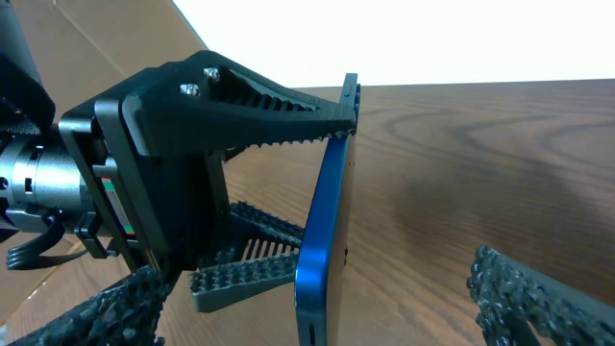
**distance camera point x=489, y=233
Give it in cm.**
Roughly 30.5 centimeters

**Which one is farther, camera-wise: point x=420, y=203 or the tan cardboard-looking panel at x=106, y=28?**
The tan cardboard-looking panel at x=106, y=28

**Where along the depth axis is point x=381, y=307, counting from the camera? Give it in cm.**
Roughly 30.7 centimeters

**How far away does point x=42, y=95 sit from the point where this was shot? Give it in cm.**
Roughly 14.8 centimeters

